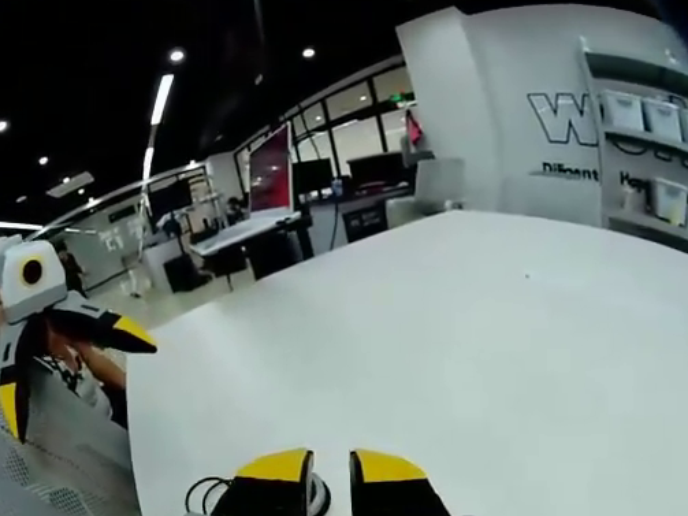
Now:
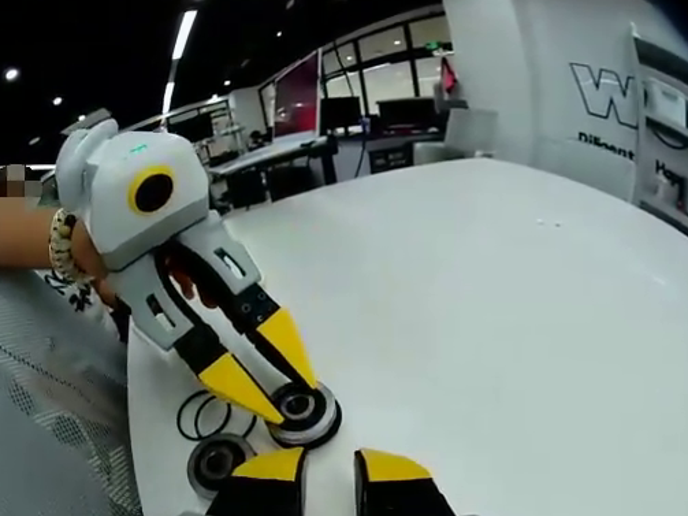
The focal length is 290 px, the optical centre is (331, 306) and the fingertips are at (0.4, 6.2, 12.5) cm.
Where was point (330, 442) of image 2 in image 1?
out of view
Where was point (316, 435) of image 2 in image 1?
[311, 514]
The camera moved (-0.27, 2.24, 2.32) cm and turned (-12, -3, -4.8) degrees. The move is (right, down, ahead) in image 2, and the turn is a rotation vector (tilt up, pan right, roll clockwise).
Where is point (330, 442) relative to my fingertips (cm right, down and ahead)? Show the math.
Match in image 1: out of view, so can't triangulate
Depth by eye ≈ 15.3 cm
Right of the camera ≈ 0.0 cm
Down from the camera ≈ 7.8 cm
Offset = (right, down, depth) - fingertips = (0.0, 7.8, 15.3) - (0.4, 6.2, 12.5) = (-0.4, 1.6, 2.8) cm
Would the fingertips close on that exact spot? no
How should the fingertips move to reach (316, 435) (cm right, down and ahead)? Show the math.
Match in image 1: (311, 514)
Lens distortion: too large to triangulate
Depth by eye ≈ 14.1 cm
Right of the camera ≈ -0.8 cm
Down from the camera ≈ 6.8 cm
Offset = (right, down, depth) - fingertips = (-0.8, 6.8, 14.1) - (0.4, 6.2, 12.5) = (-1.2, 0.6, 1.6) cm
Would the fingertips close on that exact spot? no
